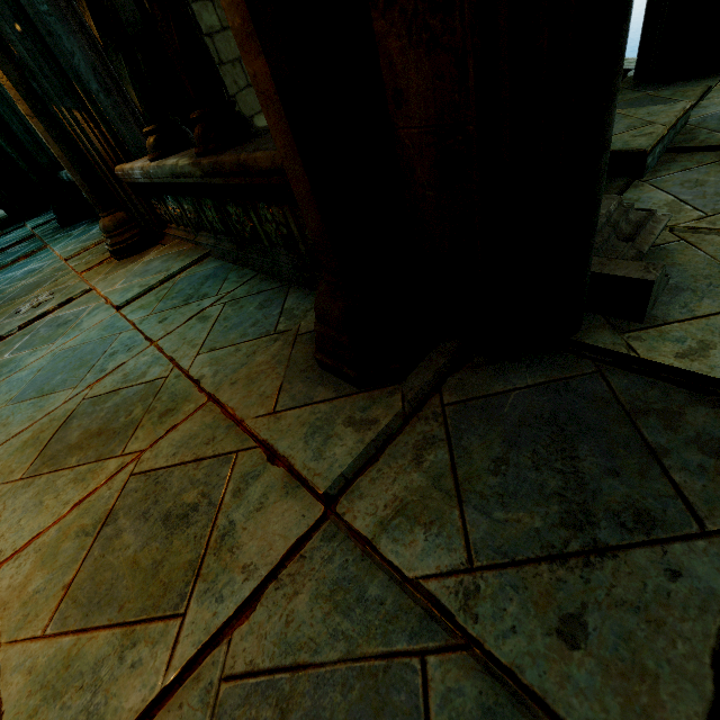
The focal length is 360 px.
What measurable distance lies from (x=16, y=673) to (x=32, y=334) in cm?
295

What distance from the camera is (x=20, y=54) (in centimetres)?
304

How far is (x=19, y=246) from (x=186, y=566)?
27.9 feet

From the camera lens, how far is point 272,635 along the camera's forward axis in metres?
0.98

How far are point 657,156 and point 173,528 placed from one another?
3.10 meters

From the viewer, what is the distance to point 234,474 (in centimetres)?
139

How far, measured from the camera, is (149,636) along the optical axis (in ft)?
3.42

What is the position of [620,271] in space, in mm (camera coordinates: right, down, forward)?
(918, -311, 1269)

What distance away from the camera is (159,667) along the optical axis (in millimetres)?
976

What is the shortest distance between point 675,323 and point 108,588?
2134 millimetres

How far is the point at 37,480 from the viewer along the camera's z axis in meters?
1.68

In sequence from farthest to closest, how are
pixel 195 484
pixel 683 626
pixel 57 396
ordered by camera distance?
pixel 57 396 → pixel 195 484 → pixel 683 626

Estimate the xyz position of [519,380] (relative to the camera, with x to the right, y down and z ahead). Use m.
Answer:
(0.59, 0.08, 1.33)

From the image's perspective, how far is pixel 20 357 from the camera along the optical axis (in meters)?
2.81

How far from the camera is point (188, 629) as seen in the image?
103cm

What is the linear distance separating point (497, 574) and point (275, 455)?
32.9 inches

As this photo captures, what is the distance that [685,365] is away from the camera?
1144 millimetres

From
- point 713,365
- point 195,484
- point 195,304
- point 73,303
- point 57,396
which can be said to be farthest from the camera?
point 73,303

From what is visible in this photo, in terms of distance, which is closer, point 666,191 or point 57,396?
point 666,191

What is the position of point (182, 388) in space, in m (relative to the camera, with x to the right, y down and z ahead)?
(-0.93, 0.15, 1.89)

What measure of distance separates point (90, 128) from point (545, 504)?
4696 millimetres

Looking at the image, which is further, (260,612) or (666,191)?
(666,191)

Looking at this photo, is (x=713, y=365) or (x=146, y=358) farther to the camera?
(x=146, y=358)
